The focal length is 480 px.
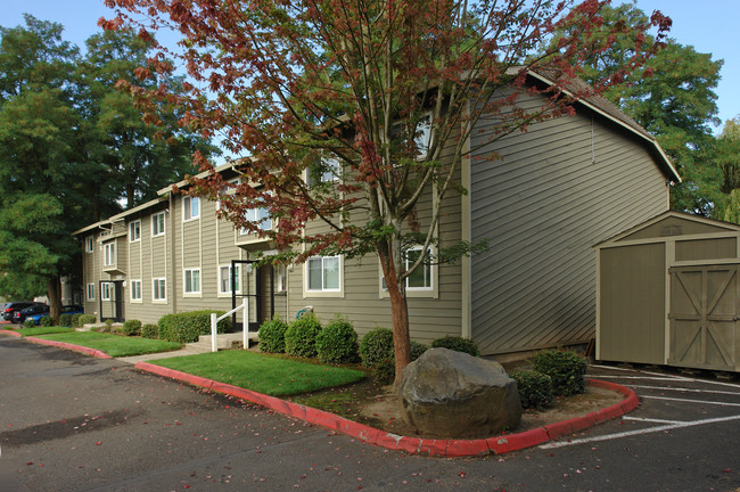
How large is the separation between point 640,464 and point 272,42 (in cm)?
761

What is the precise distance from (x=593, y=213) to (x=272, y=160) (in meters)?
10.3

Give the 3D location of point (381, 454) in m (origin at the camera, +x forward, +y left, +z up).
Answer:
(5.49, -0.14, -2.39)

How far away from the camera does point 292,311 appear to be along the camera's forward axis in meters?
14.9

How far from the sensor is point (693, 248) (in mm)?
9914

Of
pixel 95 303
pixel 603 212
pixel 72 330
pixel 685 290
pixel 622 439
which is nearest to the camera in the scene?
pixel 622 439

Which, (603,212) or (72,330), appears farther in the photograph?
(72,330)

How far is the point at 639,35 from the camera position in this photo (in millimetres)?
6875

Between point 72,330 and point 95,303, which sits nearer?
point 72,330

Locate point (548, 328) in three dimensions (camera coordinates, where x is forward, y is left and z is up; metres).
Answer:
(12.04, -4.47, -2.07)

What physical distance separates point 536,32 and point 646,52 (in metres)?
1.65

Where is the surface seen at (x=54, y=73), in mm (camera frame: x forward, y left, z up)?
(34094, 22467, 12266)

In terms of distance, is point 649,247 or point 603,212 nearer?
point 649,247

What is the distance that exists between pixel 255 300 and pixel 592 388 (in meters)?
12.1

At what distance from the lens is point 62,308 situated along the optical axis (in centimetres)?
3347

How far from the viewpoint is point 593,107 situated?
1312cm

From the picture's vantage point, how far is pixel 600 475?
470 centimetres

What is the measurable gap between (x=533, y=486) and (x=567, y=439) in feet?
5.36

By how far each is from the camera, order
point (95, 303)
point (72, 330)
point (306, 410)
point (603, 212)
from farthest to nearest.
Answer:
point (95, 303)
point (72, 330)
point (603, 212)
point (306, 410)

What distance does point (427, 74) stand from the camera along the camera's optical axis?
789 centimetres

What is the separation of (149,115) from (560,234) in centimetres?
1015

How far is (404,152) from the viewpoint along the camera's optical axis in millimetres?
8195

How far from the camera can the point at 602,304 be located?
37.6 ft
